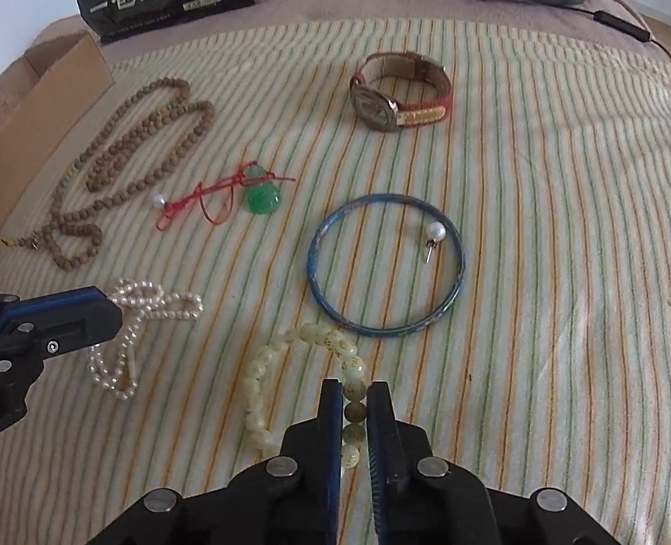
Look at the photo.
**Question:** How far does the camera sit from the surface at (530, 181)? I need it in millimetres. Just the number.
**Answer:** 183

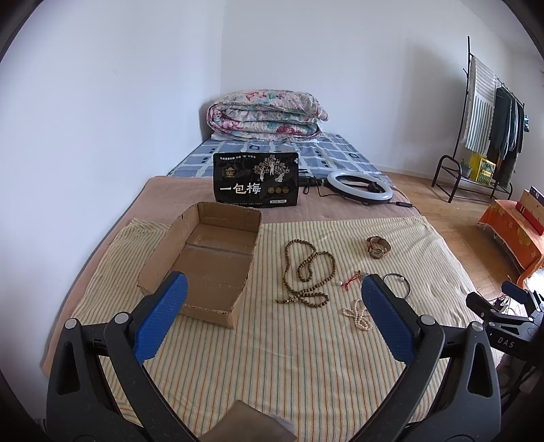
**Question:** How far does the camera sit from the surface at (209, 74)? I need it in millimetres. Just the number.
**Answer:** 1161

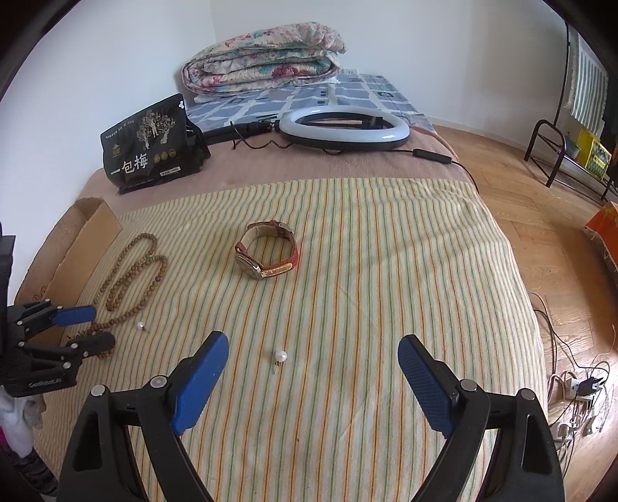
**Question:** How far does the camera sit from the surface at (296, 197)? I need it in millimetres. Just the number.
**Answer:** 282

